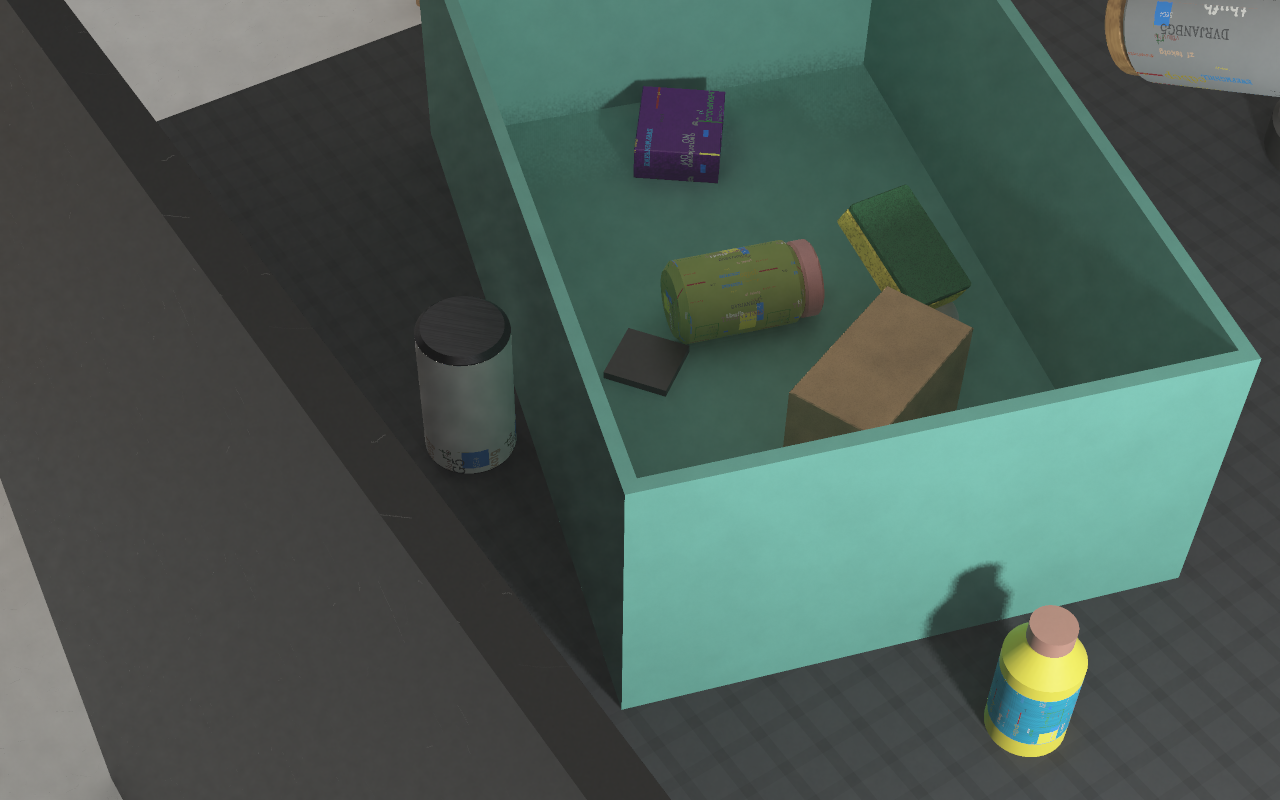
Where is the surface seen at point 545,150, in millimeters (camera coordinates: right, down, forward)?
(-80, -211, 1588)

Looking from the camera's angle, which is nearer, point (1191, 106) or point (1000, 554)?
point (1000, 554)

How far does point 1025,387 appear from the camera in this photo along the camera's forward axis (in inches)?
55.63

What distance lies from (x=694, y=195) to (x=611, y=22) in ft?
0.53

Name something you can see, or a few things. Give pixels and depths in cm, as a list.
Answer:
- sponge [904,248]: 138.9 cm
- can [466,384]: 127.6 cm

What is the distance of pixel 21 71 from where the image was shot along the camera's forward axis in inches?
32.13

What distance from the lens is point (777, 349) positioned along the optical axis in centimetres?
143.6

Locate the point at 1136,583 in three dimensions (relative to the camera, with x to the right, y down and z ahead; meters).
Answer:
(0.340, 0.126, 1.289)

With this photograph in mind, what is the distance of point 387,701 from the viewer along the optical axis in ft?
2.31

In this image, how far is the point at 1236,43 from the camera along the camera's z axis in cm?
116.9

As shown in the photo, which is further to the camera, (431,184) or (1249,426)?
(431,184)

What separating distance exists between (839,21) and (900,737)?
2.260ft

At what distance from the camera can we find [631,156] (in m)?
1.58

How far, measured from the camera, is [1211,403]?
115.6cm

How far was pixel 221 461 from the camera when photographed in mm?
792

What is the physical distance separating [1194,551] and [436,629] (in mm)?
849

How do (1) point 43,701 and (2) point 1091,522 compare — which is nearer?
(2) point 1091,522

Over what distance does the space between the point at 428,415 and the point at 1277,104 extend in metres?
0.79
